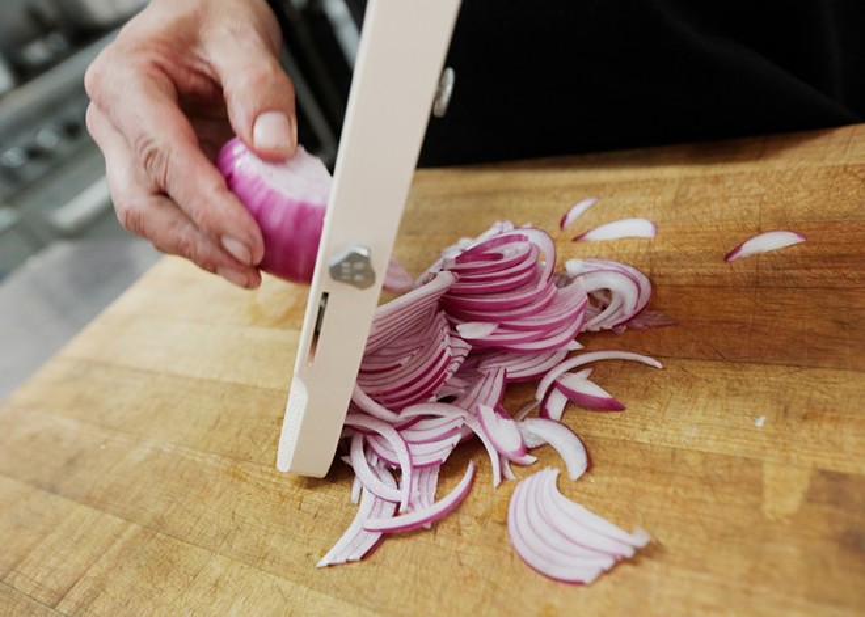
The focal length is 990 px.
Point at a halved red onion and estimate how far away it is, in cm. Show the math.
Pixel: (281, 205)
Endpoints: (236, 138), (311, 279)
Span in the image = √((311 - 236)² + (279 - 138)²) = 160 px
True span ≈ 7.2 cm
Distance = focal length · true span / span in the image = 990 · 7.2 / 160 = 44.5 cm
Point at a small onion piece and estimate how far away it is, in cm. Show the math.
Pixel: (620, 231)
Endpoints: (574, 237), (655, 227)
Span in the image = √((655 - 574)² + (237 - 227)²) = 82 px
True span ≈ 4.5 cm
Distance = focal length · true span / span in the image = 990 · 4.5 / 82 = 54.3 cm
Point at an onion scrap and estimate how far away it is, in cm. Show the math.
Pixel: (764, 244)
Endpoints: (724, 257), (804, 236)
Span in the image = √((804 - 724)² + (257 - 236)²) = 83 px
True span ≈ 4.1 cm
Distance = focal length · true span / span in the image = 990 · 4.1 / 83 = 48.9 cm
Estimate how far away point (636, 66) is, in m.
0.570
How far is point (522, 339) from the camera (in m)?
0.480
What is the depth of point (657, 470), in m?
0.421
